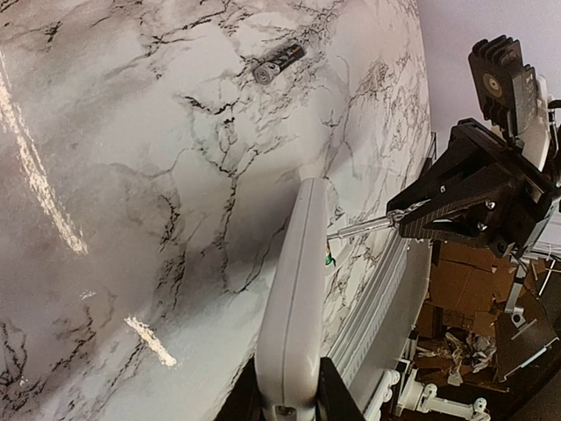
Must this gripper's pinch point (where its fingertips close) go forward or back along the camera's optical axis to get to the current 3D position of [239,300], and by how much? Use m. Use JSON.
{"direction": "forward", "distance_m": 0.059}

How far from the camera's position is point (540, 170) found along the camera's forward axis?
6.15 inches

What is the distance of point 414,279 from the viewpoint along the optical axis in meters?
0.61

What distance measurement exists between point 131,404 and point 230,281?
79mm

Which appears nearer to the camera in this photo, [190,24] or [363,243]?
[190,24]

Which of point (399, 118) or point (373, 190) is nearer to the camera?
point (373, 190)

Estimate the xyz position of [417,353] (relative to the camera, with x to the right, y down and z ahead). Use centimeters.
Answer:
(147.4, 152.8, 286.0)

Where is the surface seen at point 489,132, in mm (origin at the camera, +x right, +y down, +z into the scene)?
(152, -63, 180)

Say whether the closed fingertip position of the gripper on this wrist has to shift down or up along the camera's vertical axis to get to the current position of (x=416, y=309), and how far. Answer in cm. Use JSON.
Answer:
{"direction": "down", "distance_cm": 20.9}

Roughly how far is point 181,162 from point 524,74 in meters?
0.17

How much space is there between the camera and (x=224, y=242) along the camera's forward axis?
0.14 metres

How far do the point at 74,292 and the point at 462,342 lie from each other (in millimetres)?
3377

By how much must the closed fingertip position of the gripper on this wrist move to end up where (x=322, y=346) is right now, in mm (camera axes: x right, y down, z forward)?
(32, 66, 160)

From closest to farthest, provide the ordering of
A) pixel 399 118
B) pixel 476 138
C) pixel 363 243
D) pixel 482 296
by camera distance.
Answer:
pixel 476 138, pixel 363 243, pixel 399 118, pixel 482 296

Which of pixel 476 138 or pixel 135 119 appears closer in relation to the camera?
pixel 135 119

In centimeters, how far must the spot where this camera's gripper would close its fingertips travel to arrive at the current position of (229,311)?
6.2

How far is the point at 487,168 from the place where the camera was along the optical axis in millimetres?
157

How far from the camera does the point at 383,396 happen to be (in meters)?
0.50

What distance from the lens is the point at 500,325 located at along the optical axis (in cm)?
75.8

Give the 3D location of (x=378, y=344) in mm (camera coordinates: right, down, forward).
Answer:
(148, 205, 431)

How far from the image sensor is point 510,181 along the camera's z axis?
146 mm

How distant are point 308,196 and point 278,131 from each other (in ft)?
0.14

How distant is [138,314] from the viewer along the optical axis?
0.10 metres

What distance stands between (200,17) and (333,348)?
0.956 feet

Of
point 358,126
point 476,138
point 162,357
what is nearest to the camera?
point 162,357

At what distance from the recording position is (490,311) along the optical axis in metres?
2.17

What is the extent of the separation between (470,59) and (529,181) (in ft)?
0.28
